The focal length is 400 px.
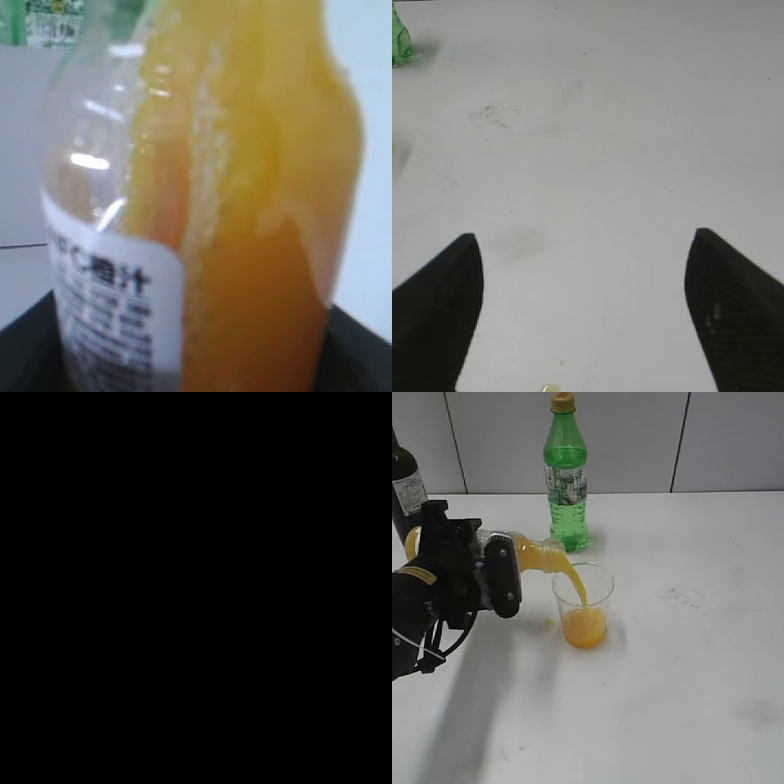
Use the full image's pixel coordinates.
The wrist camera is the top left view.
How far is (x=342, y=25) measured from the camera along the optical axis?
0.682 feet

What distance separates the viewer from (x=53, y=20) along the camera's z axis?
7.43 inches

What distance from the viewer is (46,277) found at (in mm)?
397

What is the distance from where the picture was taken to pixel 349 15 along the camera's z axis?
0.203 meters

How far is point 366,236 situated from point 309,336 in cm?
12.5

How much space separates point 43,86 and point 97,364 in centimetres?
34.4

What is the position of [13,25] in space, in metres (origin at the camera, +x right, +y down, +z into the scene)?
(-0.088, -0.083, 0.190)

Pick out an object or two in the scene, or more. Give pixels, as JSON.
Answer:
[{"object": "bottle", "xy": [241, 213]}]

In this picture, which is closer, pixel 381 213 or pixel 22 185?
pixel 381 213

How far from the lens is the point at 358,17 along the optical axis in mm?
198

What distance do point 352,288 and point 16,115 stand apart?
12.08 inches

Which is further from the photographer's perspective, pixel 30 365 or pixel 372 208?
pixel 372 208

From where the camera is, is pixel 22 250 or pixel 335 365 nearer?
pixel 335 365

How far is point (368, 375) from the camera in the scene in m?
0.068

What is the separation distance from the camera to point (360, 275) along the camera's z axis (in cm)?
20.1

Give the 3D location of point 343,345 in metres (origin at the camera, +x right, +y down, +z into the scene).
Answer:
(0.027, 0.028, 0.078)

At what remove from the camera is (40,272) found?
1.291 ft
